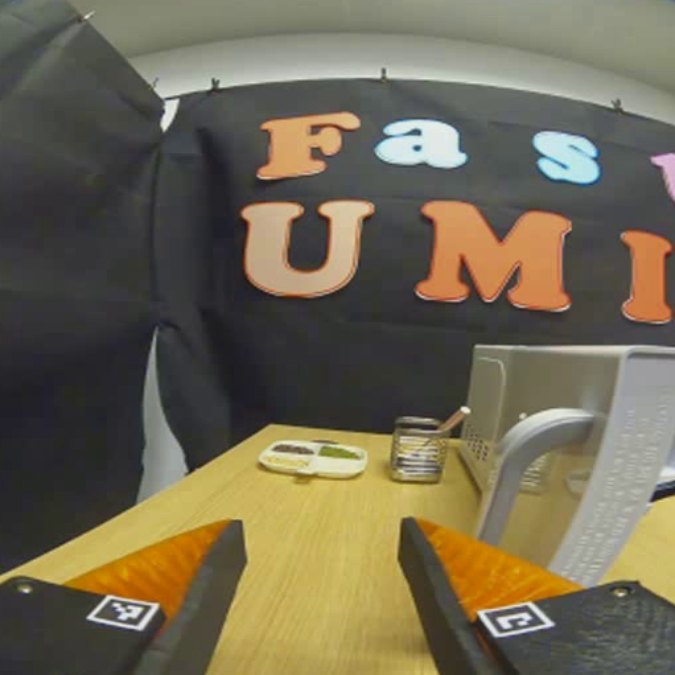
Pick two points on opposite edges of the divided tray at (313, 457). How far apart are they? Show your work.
True span ≈ 16.6 cm
Edges: (259, 454), (367, 463)
Span in the image = √((367 − 259)² + (463 − 454)²) = 108 px
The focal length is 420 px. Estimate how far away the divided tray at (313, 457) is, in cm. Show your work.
Depth = focal length × true span / span in the image = 420 × 16.6 / 108 = 64.6 cm
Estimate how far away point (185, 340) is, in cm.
106.0
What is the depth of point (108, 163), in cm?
82.7
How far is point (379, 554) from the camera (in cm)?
36.6
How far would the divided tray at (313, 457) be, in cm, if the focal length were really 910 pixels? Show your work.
Depth = focal length × true span / span in the image = 910 × 16.6 / 108 = 139.9 cm
